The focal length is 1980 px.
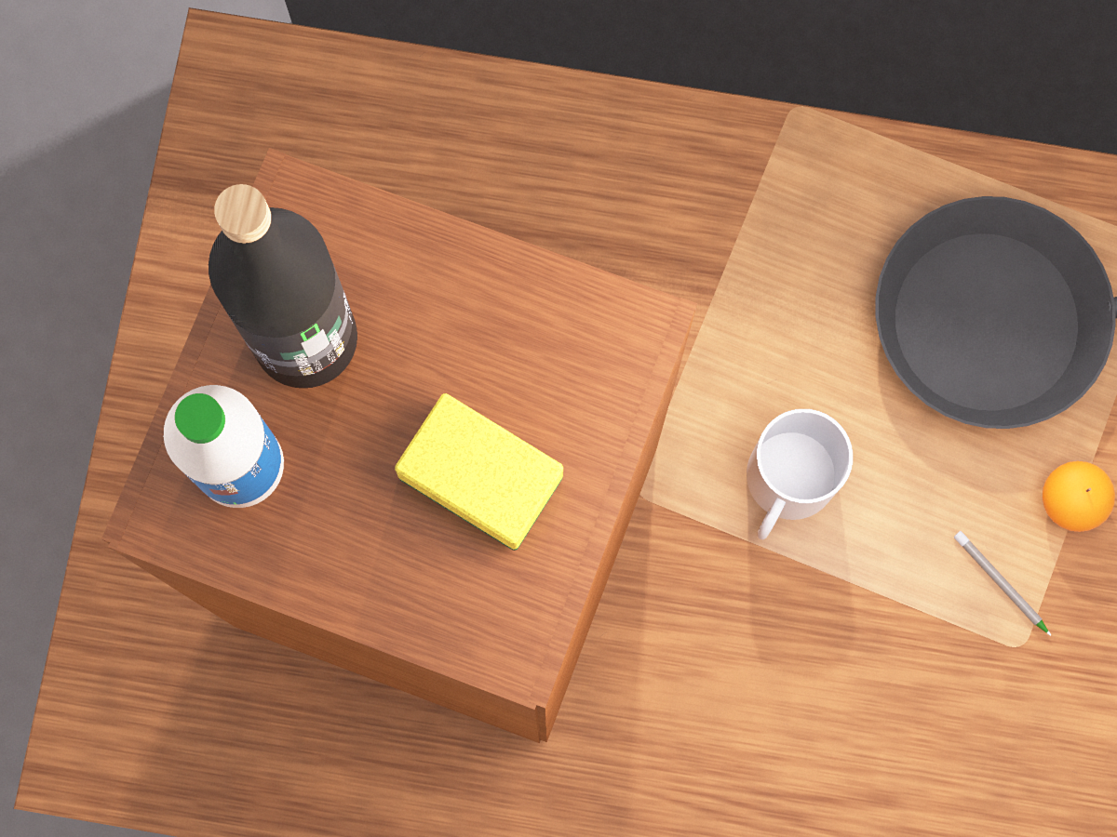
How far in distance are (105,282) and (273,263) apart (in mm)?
1532

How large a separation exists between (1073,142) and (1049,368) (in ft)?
2.464

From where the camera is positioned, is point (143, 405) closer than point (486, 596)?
No

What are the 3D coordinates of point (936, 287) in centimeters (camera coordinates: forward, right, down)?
(201.9, 38.6, -13.3)

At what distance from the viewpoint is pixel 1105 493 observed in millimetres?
1920

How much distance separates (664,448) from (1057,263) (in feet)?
1.465

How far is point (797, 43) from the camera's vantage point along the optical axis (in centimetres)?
248.5

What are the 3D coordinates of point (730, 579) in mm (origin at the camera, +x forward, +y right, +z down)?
(1963, 170, 160)

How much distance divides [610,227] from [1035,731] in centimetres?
65.9

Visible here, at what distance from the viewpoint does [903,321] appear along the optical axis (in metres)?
2.012

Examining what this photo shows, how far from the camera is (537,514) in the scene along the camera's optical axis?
4.544 ft

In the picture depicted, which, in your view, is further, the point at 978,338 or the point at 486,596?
the point at 978,338

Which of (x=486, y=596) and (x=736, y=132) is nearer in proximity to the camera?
(x=486, y=596)

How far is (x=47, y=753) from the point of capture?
192.6 centimetres

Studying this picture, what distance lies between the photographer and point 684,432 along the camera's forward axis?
1992 mm

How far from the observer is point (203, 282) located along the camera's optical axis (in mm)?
2022

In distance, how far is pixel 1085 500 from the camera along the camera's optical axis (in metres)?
1.915

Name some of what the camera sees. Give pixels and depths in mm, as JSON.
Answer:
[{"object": "pen", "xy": [1001, 581], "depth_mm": 1953}, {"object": "sponge", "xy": [479, 471], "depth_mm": 1366}]
